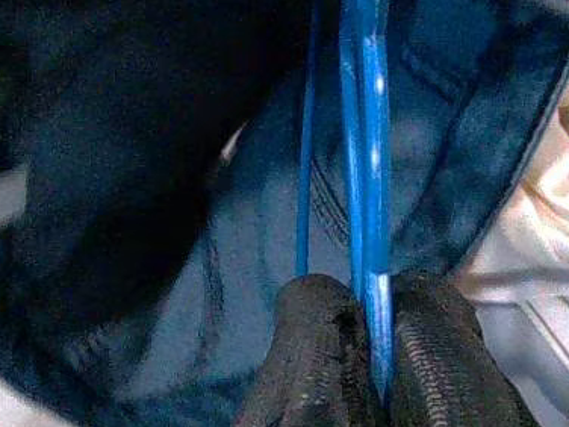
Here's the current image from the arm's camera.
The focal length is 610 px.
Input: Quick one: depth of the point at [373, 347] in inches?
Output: Estimated at 3.0 inches.
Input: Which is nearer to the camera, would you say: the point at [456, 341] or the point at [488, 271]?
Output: The closer one is the point at [456, 341].
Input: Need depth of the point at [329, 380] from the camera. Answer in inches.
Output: Maybe 2.6 inches.
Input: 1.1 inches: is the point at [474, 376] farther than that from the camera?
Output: yes
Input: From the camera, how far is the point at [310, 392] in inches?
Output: Its depth is about 2.5 inches.
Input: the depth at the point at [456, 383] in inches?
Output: Depth: 2.6 inches.
